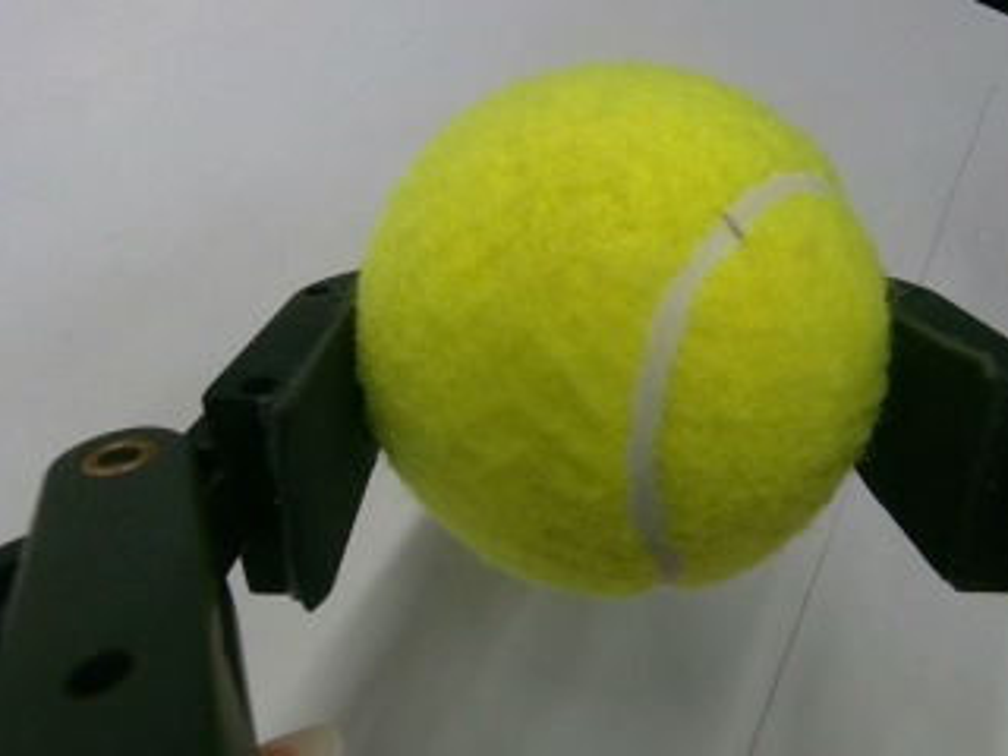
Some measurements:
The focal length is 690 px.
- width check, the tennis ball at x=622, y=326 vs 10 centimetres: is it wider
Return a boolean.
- false
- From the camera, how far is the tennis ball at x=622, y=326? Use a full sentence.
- The tennis ball at x=622, y=326 appears at a camera distance of 2.7 inches.
